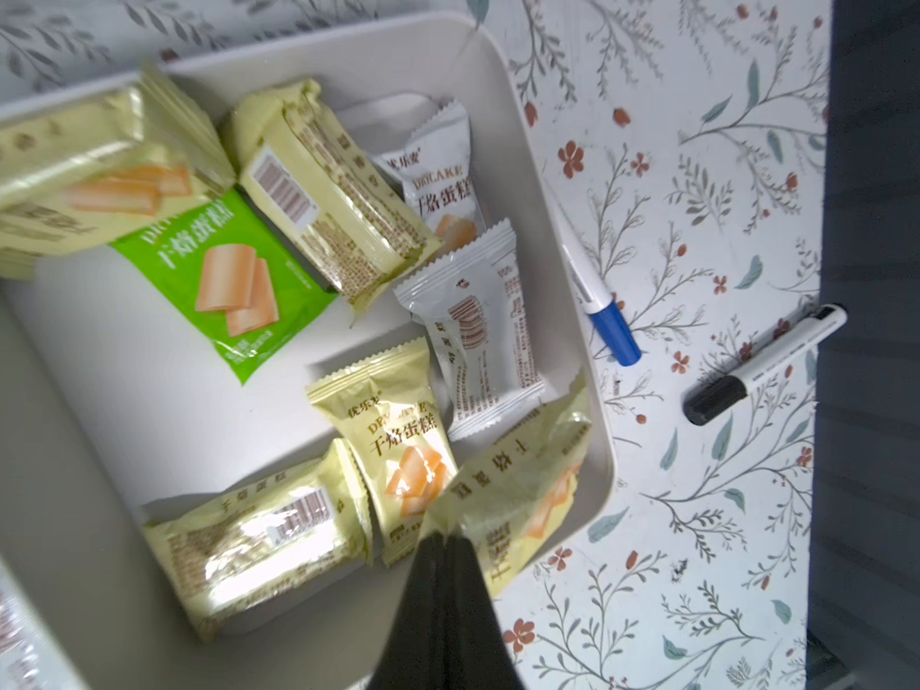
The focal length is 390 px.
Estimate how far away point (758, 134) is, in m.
0.25
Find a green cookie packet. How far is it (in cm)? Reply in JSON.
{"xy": [210, 255], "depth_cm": 14.3}
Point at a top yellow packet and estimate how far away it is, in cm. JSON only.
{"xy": [375, 398], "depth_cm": 16.7}
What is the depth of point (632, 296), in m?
0.23
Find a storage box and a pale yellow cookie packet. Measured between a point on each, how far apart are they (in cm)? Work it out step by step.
Storage box: pixel (161, 429), depth: about 15.5 cm
Pale yellow cookie packet: pixel (279, 530), depth: about 15.8 cm
Gap across the image: about 6.0 cm
Depth gap = 15.8 - 15.5 = 0.3 cm
Straight-line distance = sqrt(gap across the image^2 + depth gap^2) = sqrt(6.0^2 + 0.3^2) = 6.0 cm
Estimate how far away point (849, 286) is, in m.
0.31
